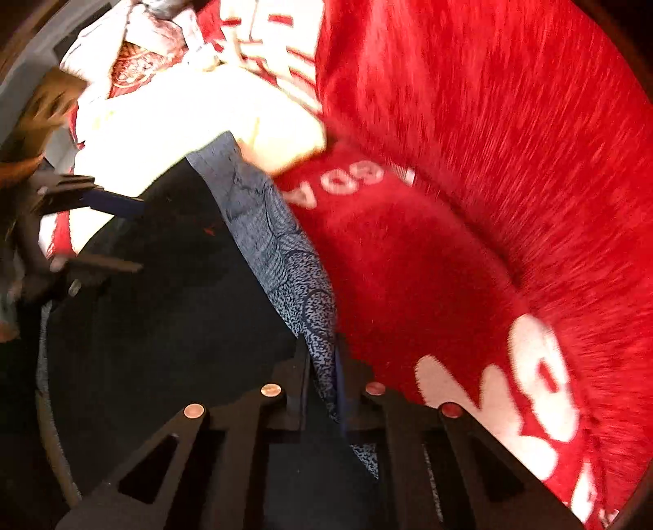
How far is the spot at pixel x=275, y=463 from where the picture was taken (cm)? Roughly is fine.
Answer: 11 centimeters
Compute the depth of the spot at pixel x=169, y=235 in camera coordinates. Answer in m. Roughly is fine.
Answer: 0.19 meters
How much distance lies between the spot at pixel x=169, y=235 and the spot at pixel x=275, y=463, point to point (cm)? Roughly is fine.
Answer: 19 centimeters
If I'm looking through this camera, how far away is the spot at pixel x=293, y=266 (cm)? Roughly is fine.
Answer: 14 centimeters
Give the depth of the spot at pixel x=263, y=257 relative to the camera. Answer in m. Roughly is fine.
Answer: 0.16 meters
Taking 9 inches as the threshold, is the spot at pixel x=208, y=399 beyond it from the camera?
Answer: No
